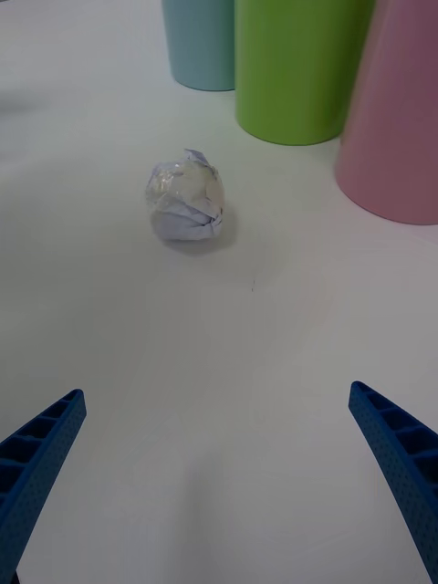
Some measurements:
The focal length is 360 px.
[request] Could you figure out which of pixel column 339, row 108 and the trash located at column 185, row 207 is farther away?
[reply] Pixel column 339, row 108 is further away.
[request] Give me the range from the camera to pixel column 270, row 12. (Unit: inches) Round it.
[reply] The camera is 13 in from pixel column 270, row 12.
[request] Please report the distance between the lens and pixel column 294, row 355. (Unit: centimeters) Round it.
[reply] Estimated at 28 cm.
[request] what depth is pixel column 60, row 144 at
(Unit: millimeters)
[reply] Roughly 454 mm.
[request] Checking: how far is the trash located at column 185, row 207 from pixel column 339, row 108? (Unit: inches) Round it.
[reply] Roughly 10 in.
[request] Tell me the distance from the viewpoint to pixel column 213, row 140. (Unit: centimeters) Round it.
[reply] 45 cm, roughly.
